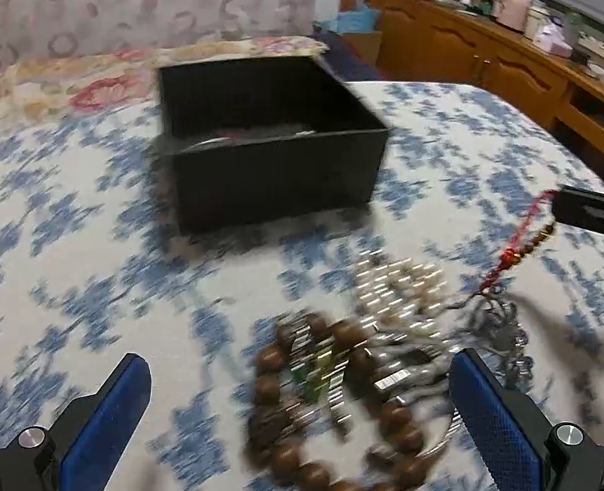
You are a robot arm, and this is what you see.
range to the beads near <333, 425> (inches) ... 6.0
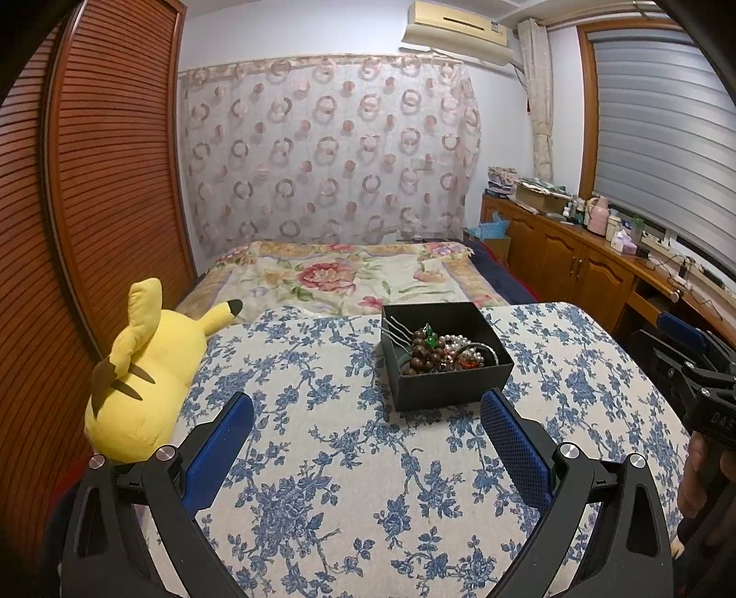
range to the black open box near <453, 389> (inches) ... 10.9
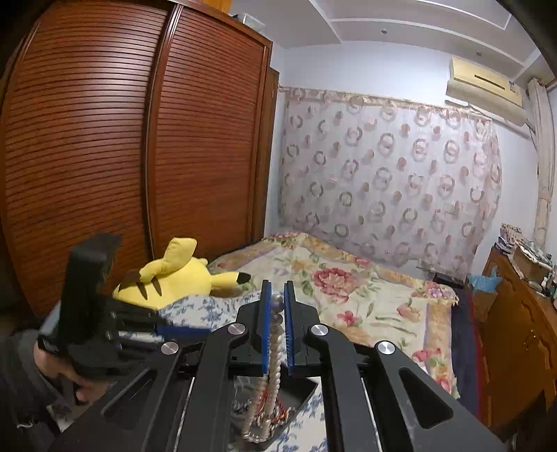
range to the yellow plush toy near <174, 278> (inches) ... 27.2
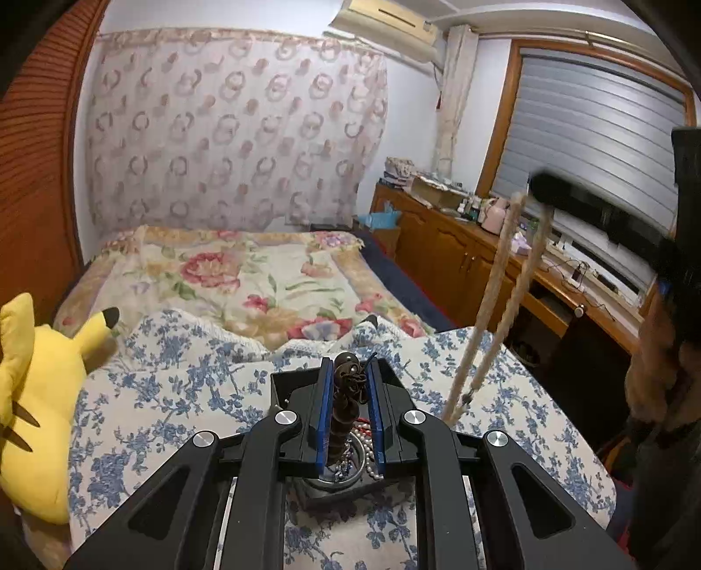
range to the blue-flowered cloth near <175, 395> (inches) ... 9.6
